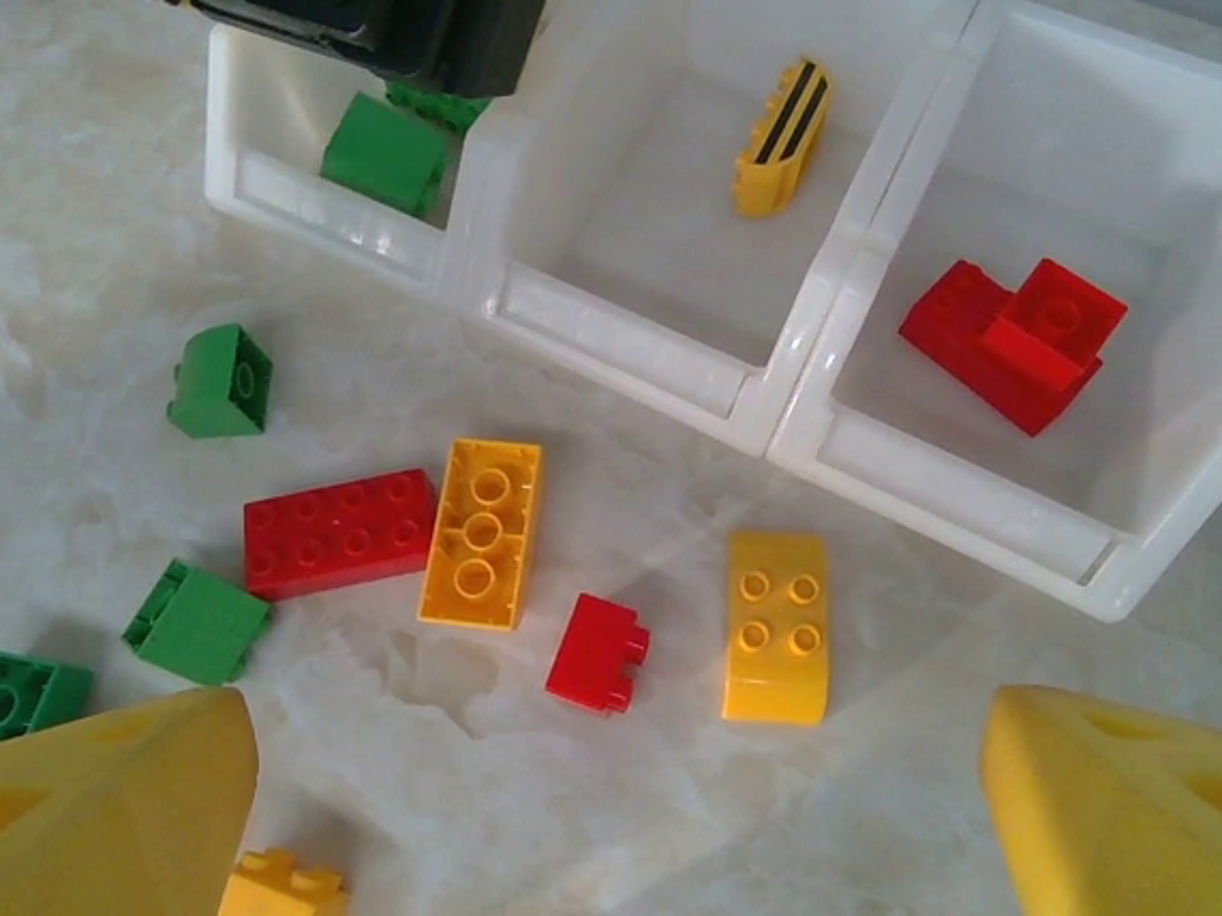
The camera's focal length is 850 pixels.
Operator: how long is the red lego at column 354, row 531 actually, not in the image
A. 3 cm B. 6 cm
Robot: B
Operator: Width of the yellow brick at column 493, row 486 please. A rough figure will do.
Robot: 3 cm
Operator: At what distance from the camera does the red lego at column 354, row 531 appear?
A. 43 cm B. 100 cm C. 66 cm D. 28 cm
Robot: D
Operator: Please estimate the real-world length of the yellow brick at column 493, row 486, taking its longest visible dimension.
A. 6 cm B. 10 cm
Robot: A
Operator: Give your best guess for how wide the red lego at column 354, row 531 is.
A. 6 cm B. 3 cm
Robot: B
Operator: Length of the straight line joining the yellow brick at column 493, row 486 and the red lego at column 354, row 531?
A. 11 cm B. 2 cm C. 5 cm D. 23 cm
Robot: C
Operator: What distance separates the yellow brick at column 493, row 486 from the camera?
A. 16 cm B. 104 cm C. 29 cm D. 55 cm
Robot: C
